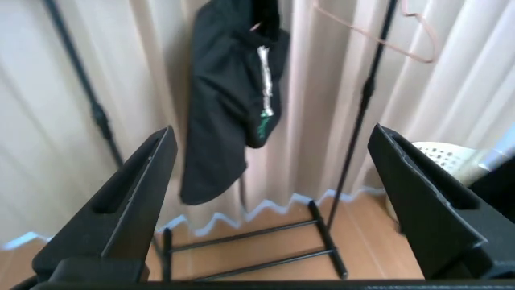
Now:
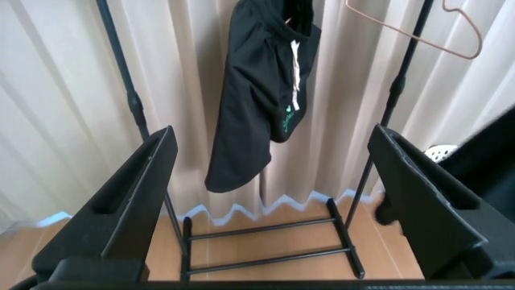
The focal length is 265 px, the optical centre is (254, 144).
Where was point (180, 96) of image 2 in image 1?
[151, 105]
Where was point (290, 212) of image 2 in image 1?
[273, 216]
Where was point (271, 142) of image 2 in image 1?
[247, 149]
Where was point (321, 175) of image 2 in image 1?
[301, 177]
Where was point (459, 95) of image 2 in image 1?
[429, 93]
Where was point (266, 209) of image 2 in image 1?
[248, 215]
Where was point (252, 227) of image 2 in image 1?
[235, 234]
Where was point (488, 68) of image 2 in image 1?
[453, 67]
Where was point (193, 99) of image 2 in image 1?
[165, 108]
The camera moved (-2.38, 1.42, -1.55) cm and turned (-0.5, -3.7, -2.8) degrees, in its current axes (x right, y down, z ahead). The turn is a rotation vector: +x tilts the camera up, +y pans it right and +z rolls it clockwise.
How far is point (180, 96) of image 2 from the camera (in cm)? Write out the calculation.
Same point in image 1: (151, 105)
Lens distortion: small
With the camera's turn undone = (151, 105) rotated by (0.5, 3.7, 2.8) degrees = (172, 99)
Shift in x = 172 - 180 = -8 px, too small to triangulate
Depth ≈ 89.6 cm
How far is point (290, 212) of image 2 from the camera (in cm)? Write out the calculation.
Same point in image 1: (273, 216)
Lens distortion: small
With the camera's turn undone = (273, 216) rotated by (0.5, 3.7, 2.8) degrees = (287, 215)
Shift in x = 287 - 290 = -3 px, too small to triangulate
Depth ≈ 137.6 cm
